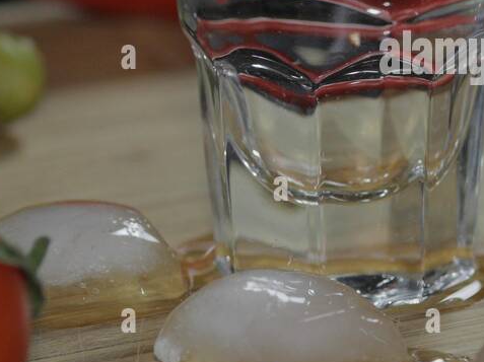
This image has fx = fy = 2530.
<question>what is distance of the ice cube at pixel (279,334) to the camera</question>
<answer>33.6cm</answer>
